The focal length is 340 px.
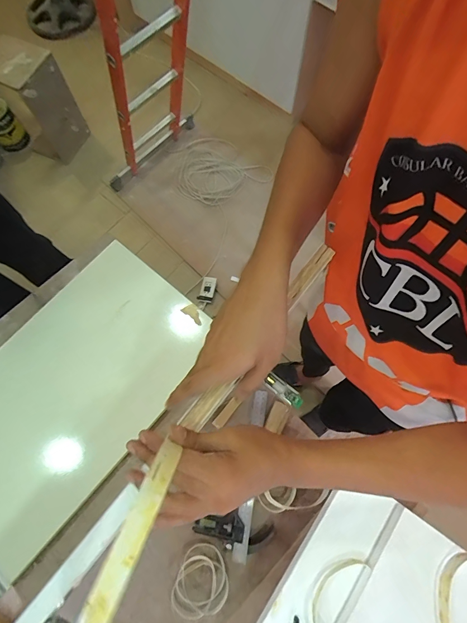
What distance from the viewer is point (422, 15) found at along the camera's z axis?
20.3 cm

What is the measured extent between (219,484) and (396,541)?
0.419 m

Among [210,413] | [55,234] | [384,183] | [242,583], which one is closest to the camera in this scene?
[384,183]

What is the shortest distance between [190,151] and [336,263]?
1519 millimetres

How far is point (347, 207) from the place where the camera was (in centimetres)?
37.0

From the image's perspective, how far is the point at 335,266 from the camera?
434mm

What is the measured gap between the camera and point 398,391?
0.530 m

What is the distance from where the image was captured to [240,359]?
33.4 cm

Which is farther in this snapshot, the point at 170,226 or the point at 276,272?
the point at 170,226

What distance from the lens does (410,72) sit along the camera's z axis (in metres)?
0.221

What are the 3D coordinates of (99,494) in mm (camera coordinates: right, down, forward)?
(-265, 361, 668)

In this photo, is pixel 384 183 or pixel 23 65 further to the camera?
pixel 23 65

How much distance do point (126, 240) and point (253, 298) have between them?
145.4 cm

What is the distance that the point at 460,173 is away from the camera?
0.748 ft

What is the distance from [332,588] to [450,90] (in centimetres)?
68.2

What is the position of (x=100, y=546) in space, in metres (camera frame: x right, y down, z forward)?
(-0.129, 0.227, 0.327)

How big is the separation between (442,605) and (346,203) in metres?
0.607

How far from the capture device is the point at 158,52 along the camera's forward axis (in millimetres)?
1127

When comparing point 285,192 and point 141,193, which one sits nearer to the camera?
point 285,192

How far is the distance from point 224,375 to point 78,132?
1782 mm

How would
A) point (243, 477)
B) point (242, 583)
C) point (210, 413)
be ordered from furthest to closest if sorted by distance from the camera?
1. point (242, 583)
2. point (210, 413)
3. point (243, 477)

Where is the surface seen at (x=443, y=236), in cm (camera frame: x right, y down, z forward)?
(16.7, -5.9, 26.8)

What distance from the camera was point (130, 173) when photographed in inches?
67.78
